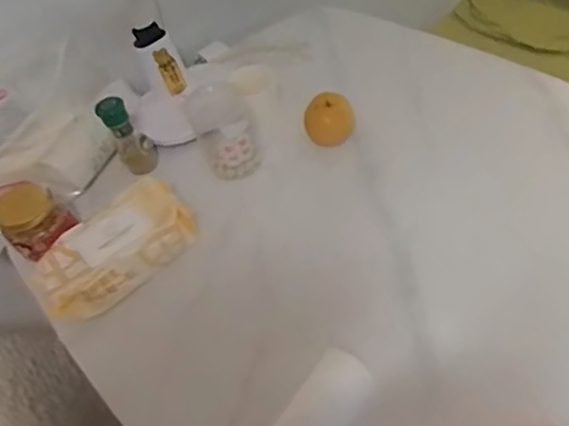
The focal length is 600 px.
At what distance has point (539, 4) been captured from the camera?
4.711 feet

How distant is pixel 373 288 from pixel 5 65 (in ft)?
2.001

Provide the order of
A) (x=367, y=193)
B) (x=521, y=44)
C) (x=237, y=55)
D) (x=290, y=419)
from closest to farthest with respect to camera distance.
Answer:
(x=290, y=419) → (x=367, y=193) → (x=237, y=55) → (x=521, y=44)

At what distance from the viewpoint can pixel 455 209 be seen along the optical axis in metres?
0.811

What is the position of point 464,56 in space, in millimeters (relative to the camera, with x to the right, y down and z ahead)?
(299, -261, 961)

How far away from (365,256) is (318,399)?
0.750 ft

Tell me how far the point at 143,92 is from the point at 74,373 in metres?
0.458

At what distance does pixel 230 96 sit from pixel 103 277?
1.106 feet

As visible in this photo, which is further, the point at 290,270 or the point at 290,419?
the point at 290,270

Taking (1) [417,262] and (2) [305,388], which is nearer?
(2) [305,388]

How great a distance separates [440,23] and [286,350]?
1.156 metres

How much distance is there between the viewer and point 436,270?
776mm

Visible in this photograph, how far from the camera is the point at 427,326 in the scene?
2.409ft

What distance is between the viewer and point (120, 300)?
2.732 ft

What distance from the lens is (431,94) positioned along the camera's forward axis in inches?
35.71

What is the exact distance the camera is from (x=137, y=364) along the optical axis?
2.536 ft

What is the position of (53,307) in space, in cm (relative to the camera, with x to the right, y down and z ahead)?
(-28.3, 11.8, 80.4)

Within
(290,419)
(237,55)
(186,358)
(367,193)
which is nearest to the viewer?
(290,419)

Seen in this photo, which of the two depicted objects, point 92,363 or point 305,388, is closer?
point 305,388

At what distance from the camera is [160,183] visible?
2.935 feet

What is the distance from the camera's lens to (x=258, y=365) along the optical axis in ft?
2.466

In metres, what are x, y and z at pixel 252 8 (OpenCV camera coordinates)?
(-0.060, -0.409, 1.223)

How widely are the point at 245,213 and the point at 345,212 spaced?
0.484ft
